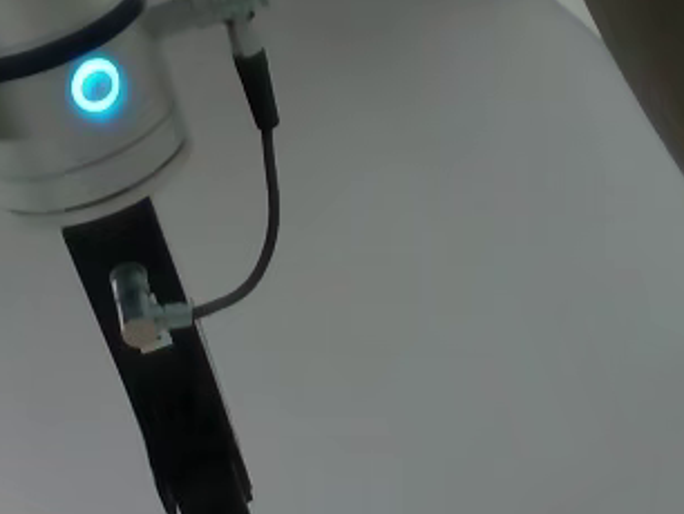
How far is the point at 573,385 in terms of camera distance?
1.694ft

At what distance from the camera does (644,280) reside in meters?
0.529

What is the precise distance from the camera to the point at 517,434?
51.3 centimetres

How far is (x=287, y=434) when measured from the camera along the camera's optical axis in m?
0.540

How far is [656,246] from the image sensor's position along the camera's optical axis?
534 mm

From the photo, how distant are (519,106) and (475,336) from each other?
4.24 inches

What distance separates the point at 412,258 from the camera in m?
0.563

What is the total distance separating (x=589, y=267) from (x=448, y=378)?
69mm

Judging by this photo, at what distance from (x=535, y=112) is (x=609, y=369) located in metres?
0.122

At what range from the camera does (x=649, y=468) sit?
49.4 centimetres

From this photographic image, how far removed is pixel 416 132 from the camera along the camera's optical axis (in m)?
0.595

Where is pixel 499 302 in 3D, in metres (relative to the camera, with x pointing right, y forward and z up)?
(0.061, 0.542, -0.018)

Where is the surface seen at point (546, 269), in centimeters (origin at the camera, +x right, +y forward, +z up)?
(7.9, 54.3, -0.5)

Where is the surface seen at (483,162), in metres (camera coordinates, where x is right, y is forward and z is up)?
(0.058, 0.576, 0.039)

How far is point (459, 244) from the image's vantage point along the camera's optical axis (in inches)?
22.05

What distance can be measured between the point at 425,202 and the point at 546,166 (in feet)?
0.165
